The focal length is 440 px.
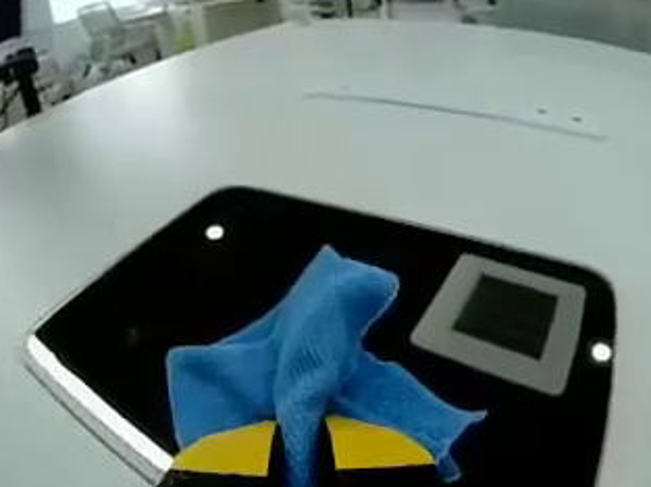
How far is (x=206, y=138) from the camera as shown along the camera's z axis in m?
0.365

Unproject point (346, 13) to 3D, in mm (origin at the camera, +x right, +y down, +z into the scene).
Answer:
(247, -2234, 3863)

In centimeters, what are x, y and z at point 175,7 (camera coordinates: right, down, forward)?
(-131.9, -215.6, 340.1)

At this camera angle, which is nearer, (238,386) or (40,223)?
(238,386)

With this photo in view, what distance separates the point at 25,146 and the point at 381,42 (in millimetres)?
566

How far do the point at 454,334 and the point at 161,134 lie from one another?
33.8 centimetres

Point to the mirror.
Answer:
(190, 277)

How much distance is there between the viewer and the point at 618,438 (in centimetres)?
11.5

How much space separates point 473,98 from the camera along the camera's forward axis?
1.316 feet

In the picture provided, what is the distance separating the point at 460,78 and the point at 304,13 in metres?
0.658

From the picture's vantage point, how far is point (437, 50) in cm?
60.4

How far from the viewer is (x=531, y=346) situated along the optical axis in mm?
150

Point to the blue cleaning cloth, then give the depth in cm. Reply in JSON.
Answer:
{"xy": [308, 354], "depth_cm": 12.5}

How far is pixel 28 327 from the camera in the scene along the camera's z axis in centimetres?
18.0

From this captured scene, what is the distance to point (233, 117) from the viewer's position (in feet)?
1.336

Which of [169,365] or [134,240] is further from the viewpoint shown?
[134,240]

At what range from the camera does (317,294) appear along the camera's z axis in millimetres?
139

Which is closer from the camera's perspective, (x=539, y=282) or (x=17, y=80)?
(x=539, y=282)

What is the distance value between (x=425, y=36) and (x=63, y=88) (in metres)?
4.131
